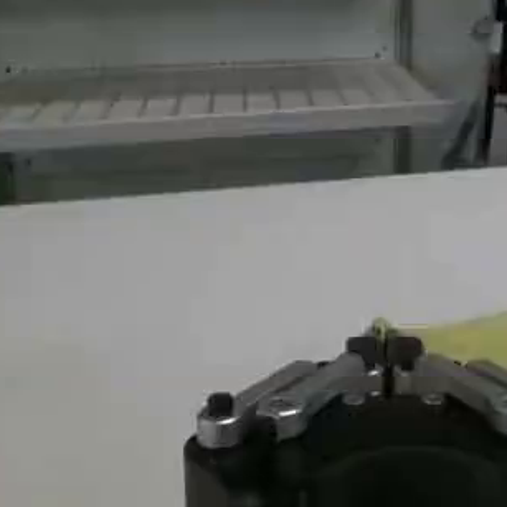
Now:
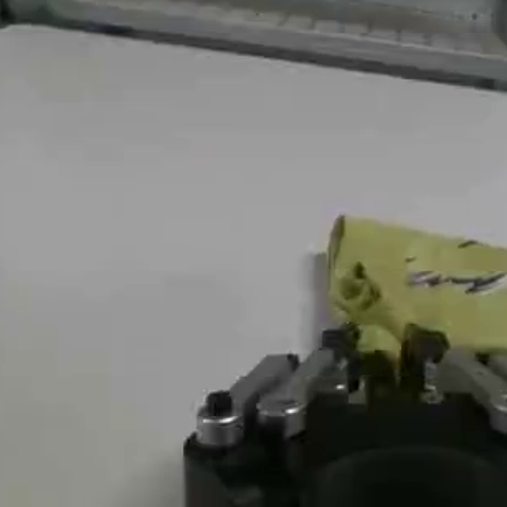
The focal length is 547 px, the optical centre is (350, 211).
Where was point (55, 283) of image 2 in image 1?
out of view
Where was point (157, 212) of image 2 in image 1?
out of view
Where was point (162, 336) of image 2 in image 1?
out of view
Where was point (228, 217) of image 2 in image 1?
out of view
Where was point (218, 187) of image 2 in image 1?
out of view
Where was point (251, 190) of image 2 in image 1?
out of view
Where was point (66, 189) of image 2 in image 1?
out of view
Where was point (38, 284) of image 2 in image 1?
out of view
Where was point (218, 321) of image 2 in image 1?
out of view
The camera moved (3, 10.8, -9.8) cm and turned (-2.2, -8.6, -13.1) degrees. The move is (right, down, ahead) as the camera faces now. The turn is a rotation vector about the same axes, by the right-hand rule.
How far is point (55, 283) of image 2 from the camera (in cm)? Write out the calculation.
In image 1: out of view, so can't triangulate
Depth ≈ 22.3 cm
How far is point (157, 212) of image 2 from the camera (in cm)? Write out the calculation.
In image 1: out of view, so can't triangulate
Depth ≈ 27.4 cm
